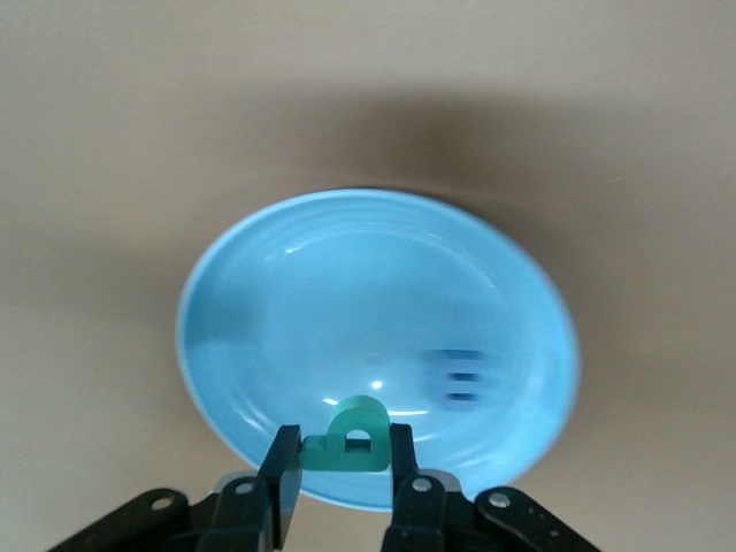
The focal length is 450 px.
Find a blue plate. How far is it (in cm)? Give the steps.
Location: (299, 299)
Edges: (178, 309), (579, 365)
Size in pixels = √((579 - 178)² + (365 - 309)²) = 405 px
Real size ≈ 19.0 cm
Distance = focal length × real size / size in pixels = 450 × 19.0 / 405 = 21.1 cm
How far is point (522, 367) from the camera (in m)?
0.225
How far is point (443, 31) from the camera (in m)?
0.171
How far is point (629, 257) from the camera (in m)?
0.202
